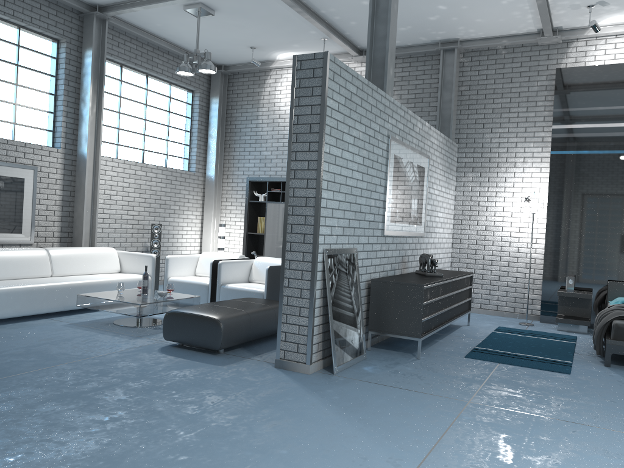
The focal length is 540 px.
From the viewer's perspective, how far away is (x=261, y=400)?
3522 mm

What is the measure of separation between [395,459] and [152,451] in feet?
3.97

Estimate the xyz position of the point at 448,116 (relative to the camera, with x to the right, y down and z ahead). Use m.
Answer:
(2.03, -1.74, 8.00)

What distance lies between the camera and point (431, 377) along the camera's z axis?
4.31m

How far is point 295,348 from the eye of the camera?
168 inches

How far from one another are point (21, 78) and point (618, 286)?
8.14 meters

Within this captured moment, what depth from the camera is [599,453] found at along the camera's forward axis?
9.68ft

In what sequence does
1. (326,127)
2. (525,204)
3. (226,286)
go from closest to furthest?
(326,127), (226,286), (525,204)

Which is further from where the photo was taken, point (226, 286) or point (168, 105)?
point (168, 105)

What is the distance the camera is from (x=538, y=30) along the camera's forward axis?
24.2 feet

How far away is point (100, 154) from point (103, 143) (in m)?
0.72

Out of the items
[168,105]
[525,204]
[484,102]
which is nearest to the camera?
[525,204]

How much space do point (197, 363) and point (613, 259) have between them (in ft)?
18.4

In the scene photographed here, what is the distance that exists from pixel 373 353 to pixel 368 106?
2.28 meters

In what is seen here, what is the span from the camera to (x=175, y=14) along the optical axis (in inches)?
299

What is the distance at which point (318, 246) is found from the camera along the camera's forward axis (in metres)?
4.20

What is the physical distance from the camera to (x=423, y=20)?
7.28m

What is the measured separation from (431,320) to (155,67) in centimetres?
626

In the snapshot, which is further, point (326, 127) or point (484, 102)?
point (484, 102)

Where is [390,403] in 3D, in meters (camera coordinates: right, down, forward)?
(0.53, 1.13, 3.61)

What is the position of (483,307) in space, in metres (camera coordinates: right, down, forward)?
(2.52, 1.08, 7.95)

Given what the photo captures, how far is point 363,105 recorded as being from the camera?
4844 millimetres

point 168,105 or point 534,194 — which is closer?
point 534,194
